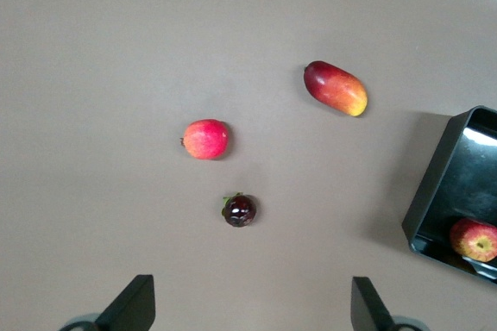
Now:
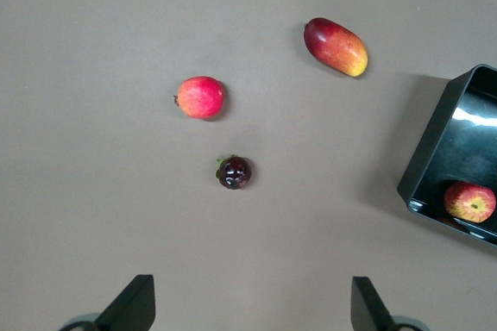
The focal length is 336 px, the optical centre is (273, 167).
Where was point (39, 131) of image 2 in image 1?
[56, 171]
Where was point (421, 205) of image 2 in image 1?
[426, 242]
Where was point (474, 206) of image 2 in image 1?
[480, 245]
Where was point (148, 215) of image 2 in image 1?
[157, 251]
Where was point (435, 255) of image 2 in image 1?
[443, 292]
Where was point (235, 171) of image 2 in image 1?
[239, 210]
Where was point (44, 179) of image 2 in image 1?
[60, 216]
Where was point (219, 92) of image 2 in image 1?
[223, 134]
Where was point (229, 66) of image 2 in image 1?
[233, 108]
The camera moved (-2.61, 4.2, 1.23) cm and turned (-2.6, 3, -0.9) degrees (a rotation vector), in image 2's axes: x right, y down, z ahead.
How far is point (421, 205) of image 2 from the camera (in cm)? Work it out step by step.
In image 1: (426, 242)
Lens distortion: small
Corrected for the turn = (426, 242) rotated by (2.6, -3, 0.9) degrees = (403, 227)
Shift in y = 227 - 205 = 22 px
Pixels from centre = 227 - 167 = 60 px
Depth = (focal length * move down - pixels from centre * move ahead) / shift = (336 * 4.2 - 60 * 1.23) / 22 = (1411.2 - 73.8) / 22 = 1337.4 / 22 = 60.8 cm
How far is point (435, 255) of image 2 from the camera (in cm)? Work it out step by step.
In image 1: (443, 292)
Lens distortion: small
Corrected for the turn = (443, 292) rotated by (2.6, -3, 0.9) degrees = (417, 275)
Shift in y = 275 - 255 = 20 px
Pixels from centre = 275 - 167 = 108 px
Depth = (focal length * move down - pixels from centre * move ahead) / shift = (336 * 4.2 - 108 * 1.23) / 20 = (1411.2 - 132.84) / 20 = 1278.36 / 20 = 63.9 cm
